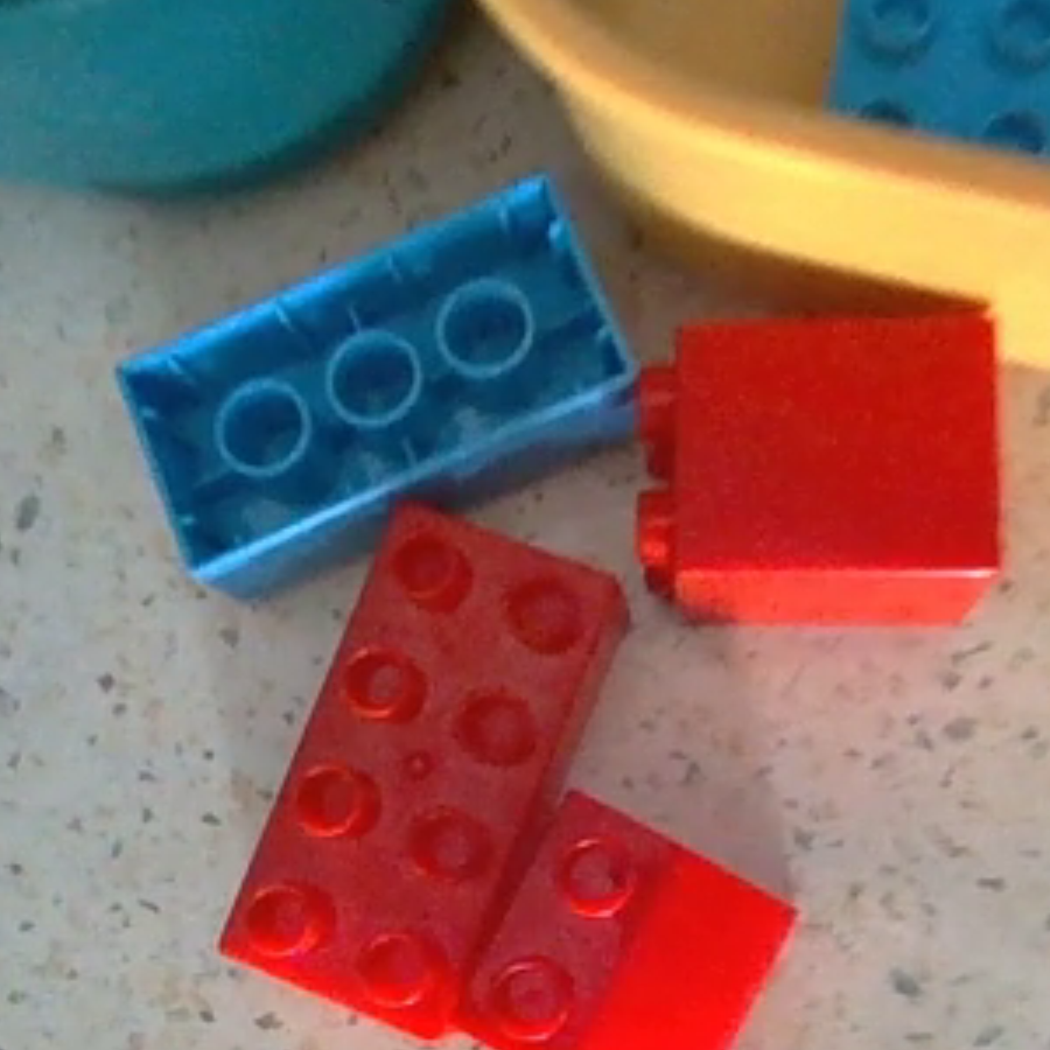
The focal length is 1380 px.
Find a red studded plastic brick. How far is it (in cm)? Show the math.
Position in the image: (481, 642)
Edges: (334, 996), (521, 543)
Apparent size = sqrt((521 - 334)^2 + (996 - 543)^2) = 490 px
Real size ≈ 6.2 cm
Depth = focal length * real size / apparent size = 1380 * 6.2 / 490 = 17.5 cm
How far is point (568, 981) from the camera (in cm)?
15.9
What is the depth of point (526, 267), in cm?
18.4
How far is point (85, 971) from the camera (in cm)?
19.6
